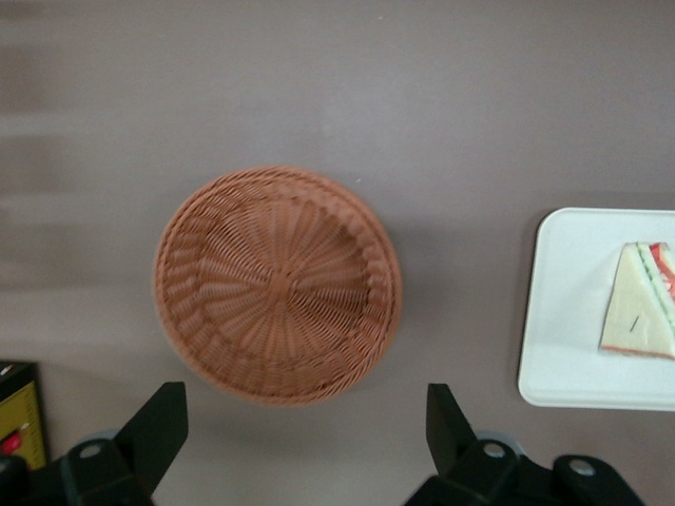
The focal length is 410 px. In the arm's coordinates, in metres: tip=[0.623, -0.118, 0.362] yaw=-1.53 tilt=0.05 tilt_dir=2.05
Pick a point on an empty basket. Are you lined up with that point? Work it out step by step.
Empty basket: pixel (277, 285)
Spot straight below the gripper: (342, 248)
Offset right in the picture ~ -0.082 m
Offset up in the picture ~ -0.048 m
Picture right, in the arm's axes = (cos(yaw), sin(yaw)) = (cos(-1.53), sin(-1.53)) = (0.041, -0.999)
Picture up, in the arm's axes = (-sin(yaw), cos(yaw)) = (0.999, 0.041)
Move = offset right * picture right + offset up * picture up = -0.082 * (0.041, -0.999) + (-0.048) * (0.999, 0.041) = (-0.051, 0.080) m
New position = tip + move = (0.623, -0.118) + (-0.051, 0.080) = (0.572, -0.038) m
Distance to move = sqrt((-0.051)**2 + 0.080**2) = 0.095 m
Lined up (within 0.02 m)? 0.095 >= 0.02, so no
